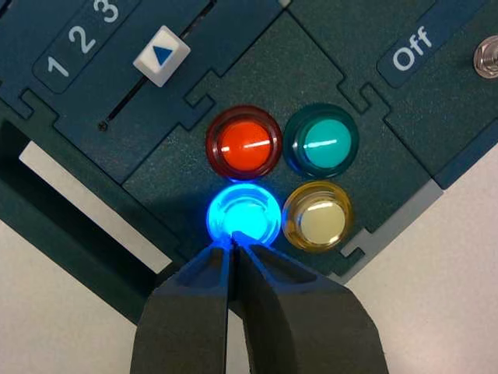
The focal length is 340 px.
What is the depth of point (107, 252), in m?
0.164
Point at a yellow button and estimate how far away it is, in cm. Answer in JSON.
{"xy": [317, 216], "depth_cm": 14.6}
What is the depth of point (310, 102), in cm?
14.4
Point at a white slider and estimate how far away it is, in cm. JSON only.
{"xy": [162, 54], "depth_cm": 12.3}
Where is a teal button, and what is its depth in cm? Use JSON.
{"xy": [320, 141], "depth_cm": 13.9}
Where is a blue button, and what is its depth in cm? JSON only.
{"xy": [243, 212], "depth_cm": 14.4}
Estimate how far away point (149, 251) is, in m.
0.249
